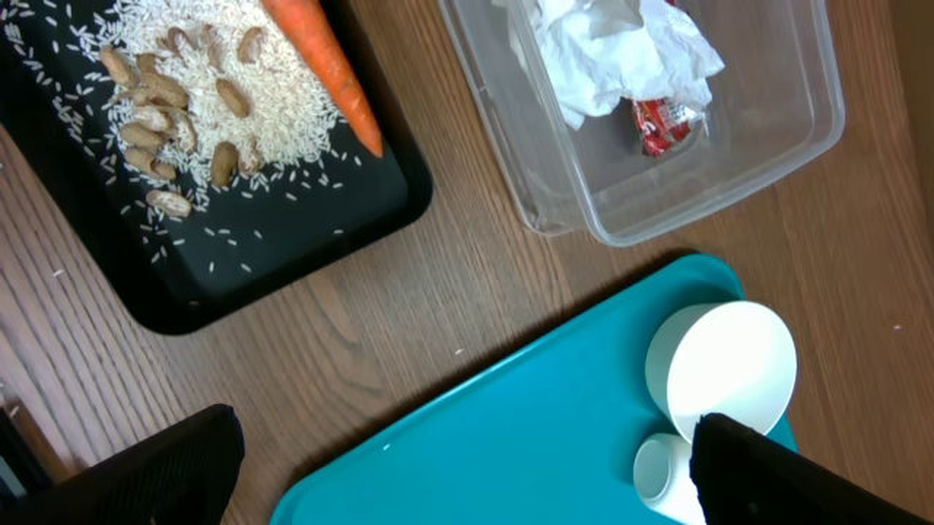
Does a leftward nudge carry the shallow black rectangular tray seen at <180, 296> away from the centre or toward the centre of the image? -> Away from the centre.
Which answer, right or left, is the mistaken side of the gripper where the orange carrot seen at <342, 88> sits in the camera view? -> Right.
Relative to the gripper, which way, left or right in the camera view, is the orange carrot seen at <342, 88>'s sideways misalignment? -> Left.
